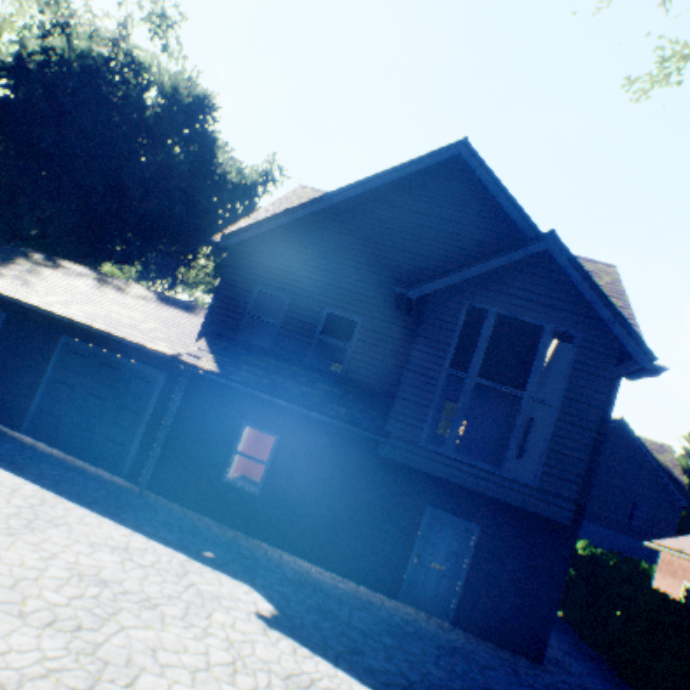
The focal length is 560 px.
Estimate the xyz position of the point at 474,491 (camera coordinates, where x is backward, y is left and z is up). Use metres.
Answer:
(-13.62, -2.93, -3.39)

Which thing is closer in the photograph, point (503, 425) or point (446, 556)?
point (446, 556)

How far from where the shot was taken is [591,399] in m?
12.7

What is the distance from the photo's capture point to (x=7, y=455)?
12106 mm

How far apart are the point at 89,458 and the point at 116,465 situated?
81 cm

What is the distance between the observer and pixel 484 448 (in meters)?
23.5

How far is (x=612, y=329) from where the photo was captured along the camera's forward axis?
12.4 meters

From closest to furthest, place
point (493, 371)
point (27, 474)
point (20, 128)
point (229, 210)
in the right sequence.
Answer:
point (27, 474)
point (493, 371)
point (20, 128)
point (229, 210)

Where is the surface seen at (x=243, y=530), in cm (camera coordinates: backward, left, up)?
(-1384, 257, -458)

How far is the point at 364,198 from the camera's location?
15.2 metres

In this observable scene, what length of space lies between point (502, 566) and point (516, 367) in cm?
1104

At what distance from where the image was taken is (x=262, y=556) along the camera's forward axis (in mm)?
12432

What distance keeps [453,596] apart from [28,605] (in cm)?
974

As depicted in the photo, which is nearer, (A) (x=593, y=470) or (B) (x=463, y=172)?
(A) (x=593, y=470)

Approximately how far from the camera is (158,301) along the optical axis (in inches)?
749

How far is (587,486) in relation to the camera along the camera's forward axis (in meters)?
13.5

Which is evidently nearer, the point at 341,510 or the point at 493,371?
the point at 341,510

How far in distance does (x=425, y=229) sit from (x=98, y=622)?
38.3 ft

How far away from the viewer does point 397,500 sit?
45.0 feet

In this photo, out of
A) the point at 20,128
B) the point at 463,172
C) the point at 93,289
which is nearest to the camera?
the point at 463,172

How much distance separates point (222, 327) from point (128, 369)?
2919 mm

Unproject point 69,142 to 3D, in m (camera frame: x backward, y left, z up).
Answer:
(-39.06, 20.63, 15.19)

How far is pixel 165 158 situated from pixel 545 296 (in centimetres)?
4111
